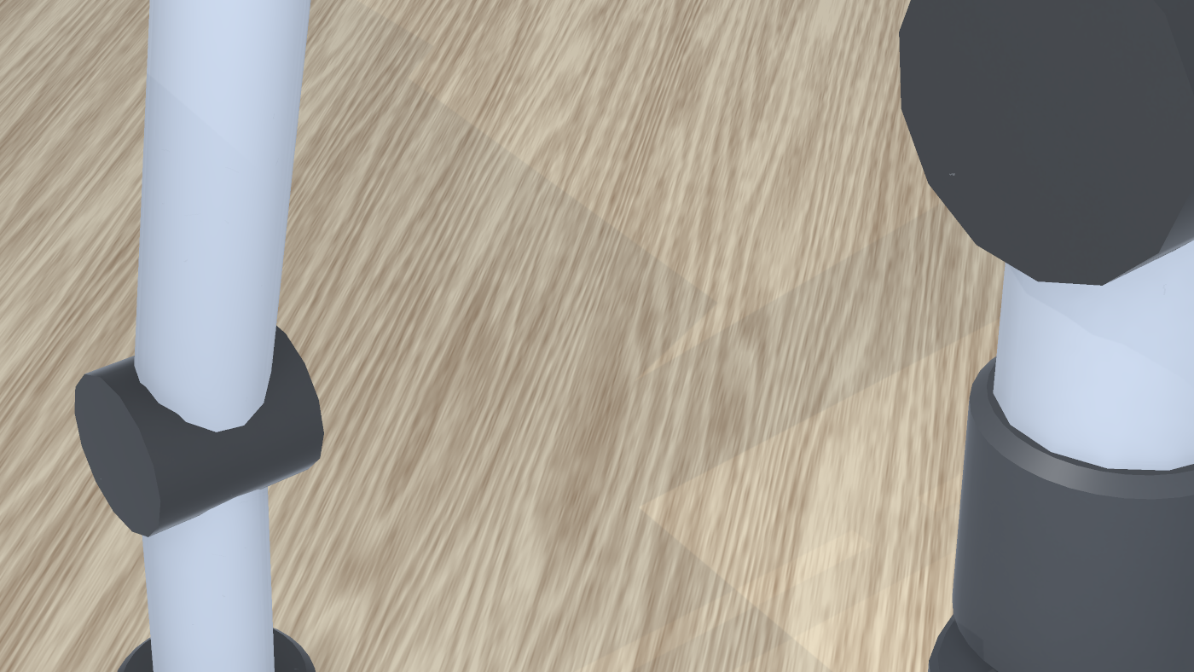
[request] How much farther from the viewer is point column 450, row 11 than point column 382, row 653, in centimeters?
[reply] About 49.8 cm
[request] How much farther from the viewer is point column 651, row 593 than point column 198, row 651, in centimeters?
[reply] About 15.0 cm
[request] How much farther from the viewer is point column 272, row 497 than point column 189, row 344, in centimeters?
[reply] About 28.1 cm
[request] How far does the camera sit from point column 849, row 581, in centimeters?
[reply] About 95.8 cm
[request] How far apart, point to point, are point column 198, row 651 and point column 189, row 344, in centimeters?
[reply] About 15.0 cm
[request] How far is it from point column 651, row 593 over to point column 849, row 581, in centimeters?
[reply] About 9.2 cm
